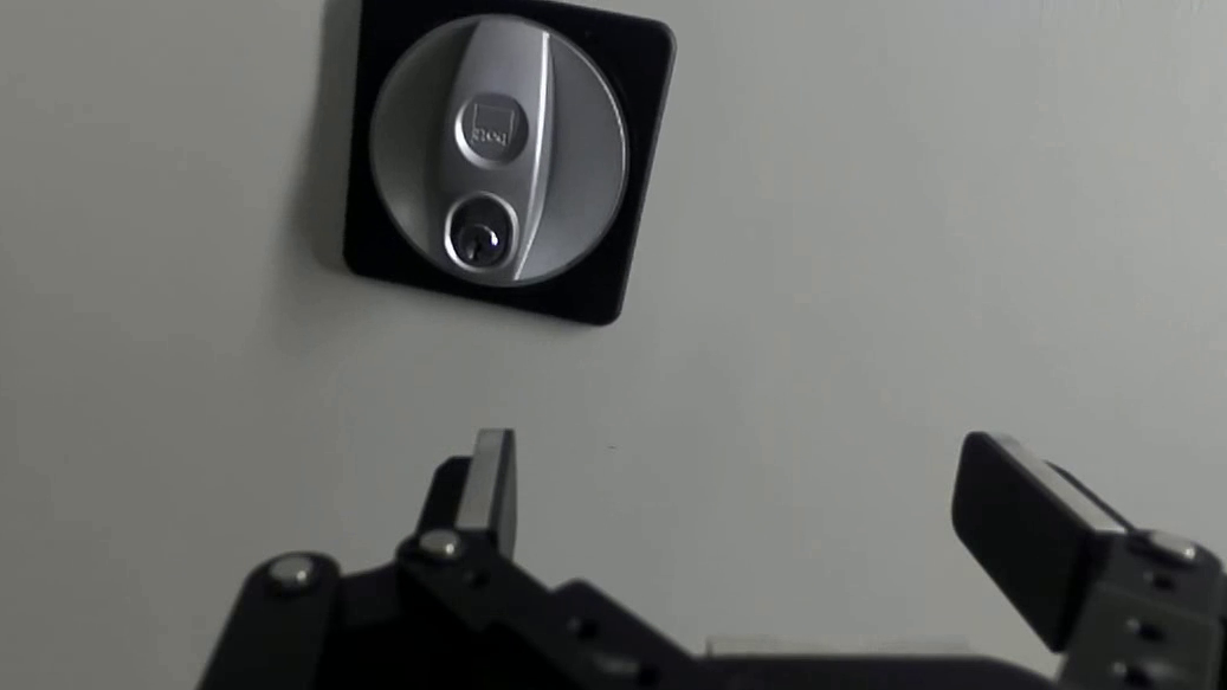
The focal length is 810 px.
[request] Suppose a calibration error shifted a marker from the grey cabinet door seen at column 833, row 231 to the lock handle seen at column 493, row 128. In which direction is the shift, left or right?
[reply] left
[request] If some code reports x(the lock handle seen at column 493, row 128) < x(the grey cabinet door seen at column 833, row 231) for this photo, which way across the image, left or right, does its x-axis run?
[reply] right
